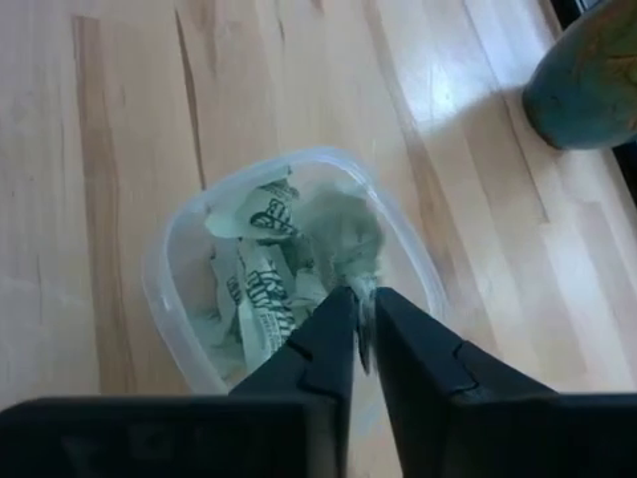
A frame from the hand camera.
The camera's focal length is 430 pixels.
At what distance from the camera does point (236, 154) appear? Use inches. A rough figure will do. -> Roughly 8 inches.
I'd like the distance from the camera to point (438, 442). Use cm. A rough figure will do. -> It's roughly 6 centimetres from the lens.
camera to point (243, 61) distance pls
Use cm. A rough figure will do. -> The camera is 21 centimetres from point (243, 61).
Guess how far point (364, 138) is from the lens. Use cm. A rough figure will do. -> 23 centimetres.
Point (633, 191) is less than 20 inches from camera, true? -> Yes
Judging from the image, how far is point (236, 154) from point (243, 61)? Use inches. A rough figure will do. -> Looks like 2 inches.
